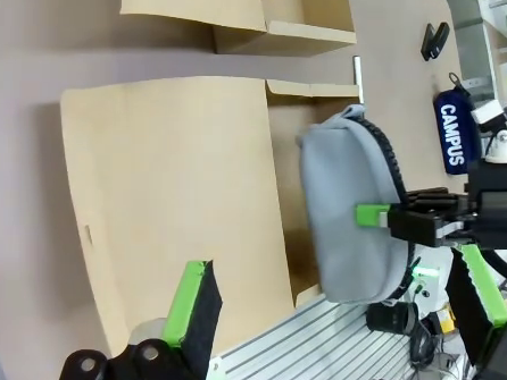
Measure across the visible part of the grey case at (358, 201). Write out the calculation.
Physical size ~ 21.2 cm
Opposite edges: (341, 111), (378, 301)
Size in the image = sqrt((378 - 341)**2 + (301 - 111)**2) = 194 px
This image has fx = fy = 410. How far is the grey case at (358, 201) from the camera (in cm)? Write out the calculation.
Depth = focal length * physical size / size in the image = 410 * 21.2 / 194 = 44.8 cm
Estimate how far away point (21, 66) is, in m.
0.294
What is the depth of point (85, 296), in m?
0.326
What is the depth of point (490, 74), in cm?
188.8
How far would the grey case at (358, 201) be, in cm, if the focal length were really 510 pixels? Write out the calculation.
Depth = focal length * physical size / size in the image = 510 * 21.2 / 194 = 55.7 cm
